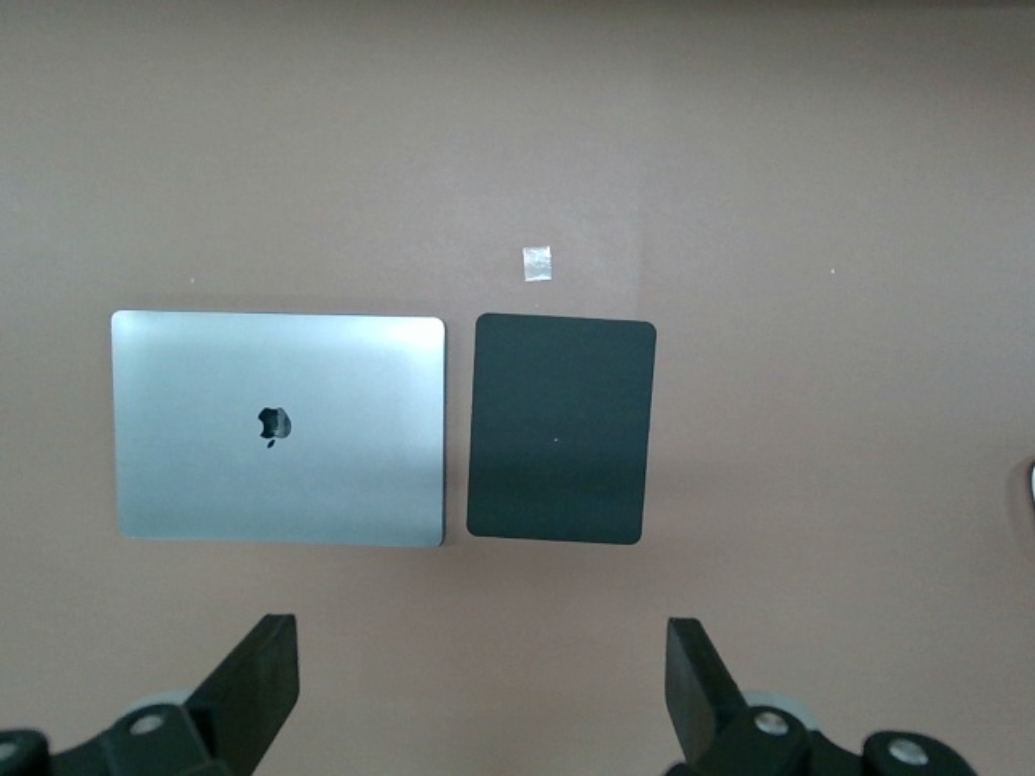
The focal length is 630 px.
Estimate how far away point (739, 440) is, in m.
0.57
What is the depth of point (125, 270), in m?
0.57
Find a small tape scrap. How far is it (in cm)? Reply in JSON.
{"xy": [537, 264], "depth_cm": 56.3}
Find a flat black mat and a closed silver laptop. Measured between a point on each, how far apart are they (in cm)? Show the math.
Flat black mat: at (561, 427), depth ≈ 57.5 cm
Closed silver laptop: at (278, 427), depth ≈ 57.2 cm
Offset across the image ≈ 25.9 cm
Depth offset = 57.5 − 57.2 = 0.3 cm
Distance = √(offset across the image² + depth offset²) = √(25.9² + 0.3²) = 25.9 cm
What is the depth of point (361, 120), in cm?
55.4
